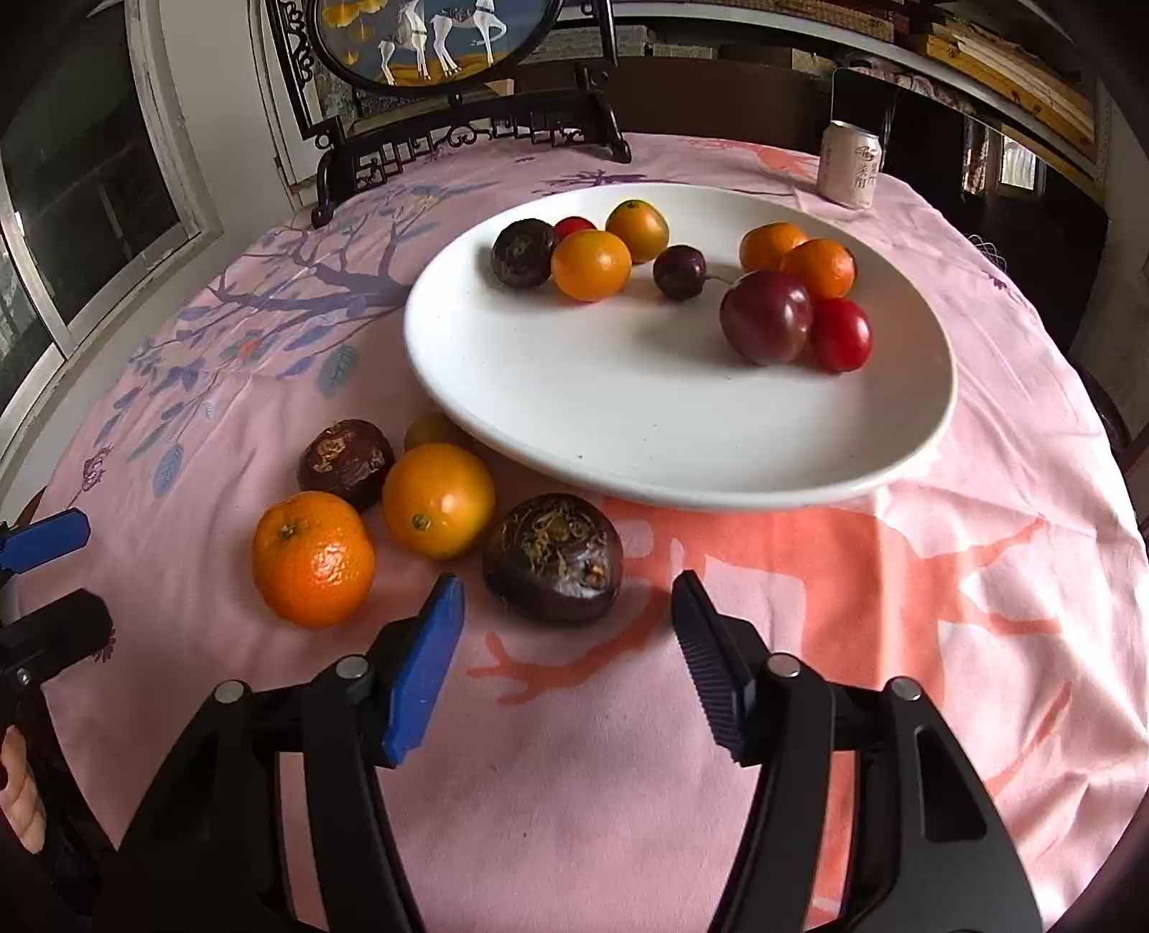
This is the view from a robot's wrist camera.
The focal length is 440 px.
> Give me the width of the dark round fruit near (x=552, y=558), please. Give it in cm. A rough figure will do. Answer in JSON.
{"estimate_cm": 4}
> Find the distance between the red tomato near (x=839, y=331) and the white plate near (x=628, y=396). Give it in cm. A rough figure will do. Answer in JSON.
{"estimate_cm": 10}
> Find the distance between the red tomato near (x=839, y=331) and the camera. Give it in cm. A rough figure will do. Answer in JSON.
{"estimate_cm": 15}
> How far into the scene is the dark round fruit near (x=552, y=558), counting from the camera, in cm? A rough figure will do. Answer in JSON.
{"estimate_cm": 11}
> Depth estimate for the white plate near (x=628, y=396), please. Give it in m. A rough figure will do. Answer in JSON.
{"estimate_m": 0.17}
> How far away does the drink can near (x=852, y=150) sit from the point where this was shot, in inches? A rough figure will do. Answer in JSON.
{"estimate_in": 11}
